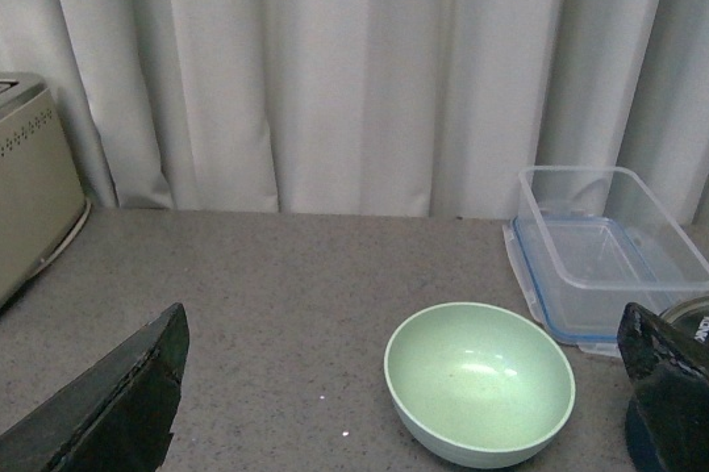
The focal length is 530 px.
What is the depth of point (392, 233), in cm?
63.0
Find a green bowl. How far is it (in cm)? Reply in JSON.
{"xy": [479, 380], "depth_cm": 42.9}
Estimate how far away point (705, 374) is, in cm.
7.8
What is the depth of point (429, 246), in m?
0.61
